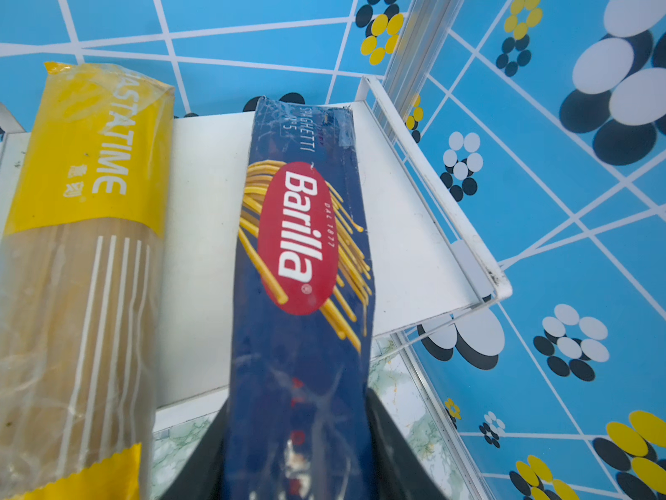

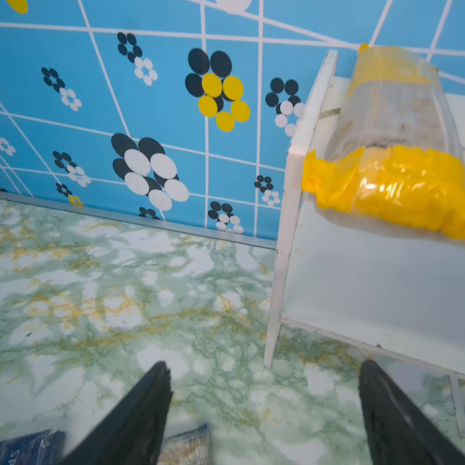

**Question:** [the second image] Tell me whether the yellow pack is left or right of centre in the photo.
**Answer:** right

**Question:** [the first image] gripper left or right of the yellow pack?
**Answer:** right

